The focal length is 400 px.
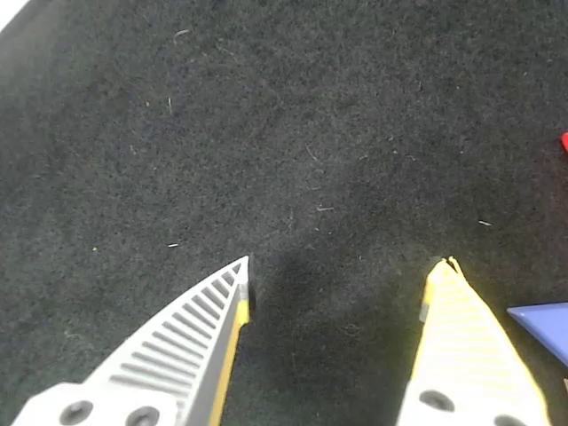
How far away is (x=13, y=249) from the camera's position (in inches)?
5.62

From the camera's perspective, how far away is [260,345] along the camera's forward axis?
14.3 cm

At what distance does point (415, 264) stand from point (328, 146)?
0.053 metres

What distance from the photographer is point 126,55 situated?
14.8 cm

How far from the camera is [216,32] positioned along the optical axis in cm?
15.0

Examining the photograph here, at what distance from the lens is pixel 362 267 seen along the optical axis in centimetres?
14.7

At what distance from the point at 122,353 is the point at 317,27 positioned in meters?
0.127

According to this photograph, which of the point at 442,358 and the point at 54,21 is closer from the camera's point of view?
the point at 442,358

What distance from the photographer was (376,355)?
5.71 inches

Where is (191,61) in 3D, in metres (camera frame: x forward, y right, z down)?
(0.149, -0.031, -0.054)

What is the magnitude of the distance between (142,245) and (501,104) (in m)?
0.143

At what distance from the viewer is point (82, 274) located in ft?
0.469

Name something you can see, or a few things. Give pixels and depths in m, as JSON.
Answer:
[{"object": "dark blue triangle", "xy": [543, 327], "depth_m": 0.142}]

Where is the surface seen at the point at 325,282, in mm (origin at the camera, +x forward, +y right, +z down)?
(146, 18, 27)

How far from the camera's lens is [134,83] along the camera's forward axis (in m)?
0.148

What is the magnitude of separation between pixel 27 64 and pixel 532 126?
0.188 m
